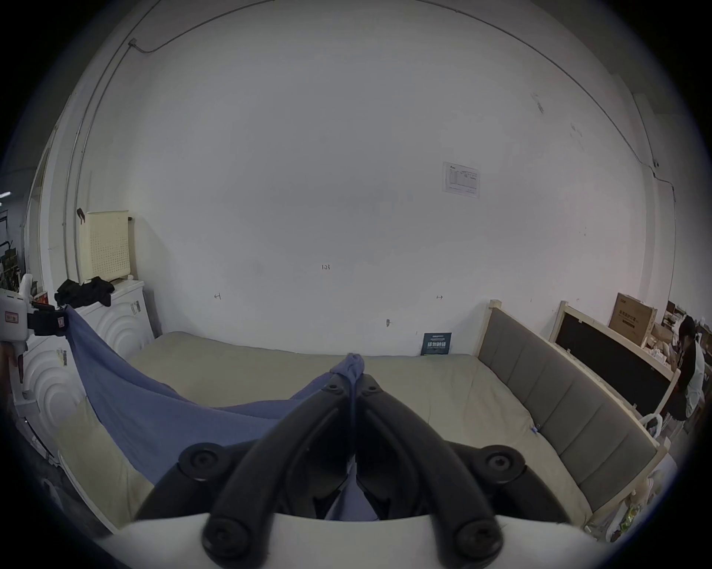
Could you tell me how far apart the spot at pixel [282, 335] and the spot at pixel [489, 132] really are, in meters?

The actual distance between the spot at pixel [282, 335] and the spot at pixel [489, 132] is close to 1.680 meters.

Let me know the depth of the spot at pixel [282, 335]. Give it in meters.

From the viewpoint of this photo, the spot at pixel [282, 335] is 1.116 meters away.

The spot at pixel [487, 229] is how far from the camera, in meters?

The z-distance from the camera to the spot at pixel [487, 229] is 0.987 meters.

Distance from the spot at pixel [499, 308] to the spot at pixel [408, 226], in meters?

The estimated distance from the spot at pixel [499, 308] to the spot at pixel [408, 226] is 0.699 meters.

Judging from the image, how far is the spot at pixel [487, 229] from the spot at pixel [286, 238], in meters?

The distance from the spot at pixel [487, 229] to the spot at pixel [286, 238] is 1.061 meters.

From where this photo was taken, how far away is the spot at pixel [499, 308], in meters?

The image puts the spot at pixel [499, 308] at a depth of 1.012 meters.

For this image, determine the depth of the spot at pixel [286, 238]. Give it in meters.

The distance between the lens and the spot at pixel [286, 238] is 0.990 meters.

